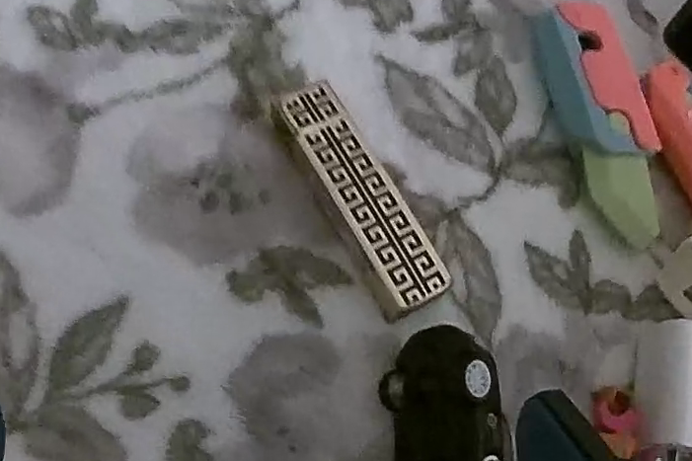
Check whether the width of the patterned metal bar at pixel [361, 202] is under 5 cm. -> yes
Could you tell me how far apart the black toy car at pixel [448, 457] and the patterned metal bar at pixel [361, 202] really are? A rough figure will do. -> about 8 cm
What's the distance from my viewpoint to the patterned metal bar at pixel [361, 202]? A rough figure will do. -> about 18 cm
